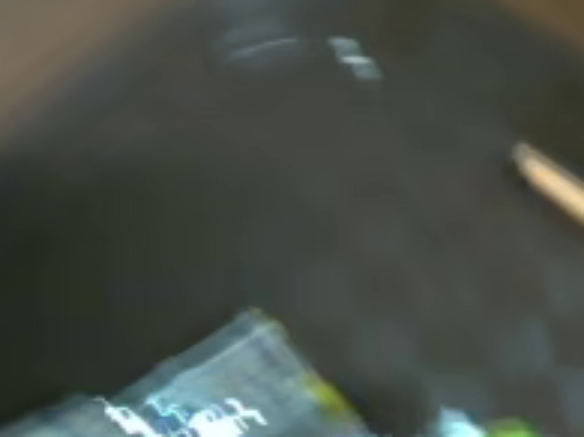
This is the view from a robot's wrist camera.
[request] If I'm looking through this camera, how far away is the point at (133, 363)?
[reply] approximately 189 mm
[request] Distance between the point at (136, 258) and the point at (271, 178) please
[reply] approximately 35 mm
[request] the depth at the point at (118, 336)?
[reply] approximately 192 mm
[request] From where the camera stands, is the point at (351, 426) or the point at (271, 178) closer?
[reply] the point at (351, 426)
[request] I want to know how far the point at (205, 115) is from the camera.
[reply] approximately 223 mm
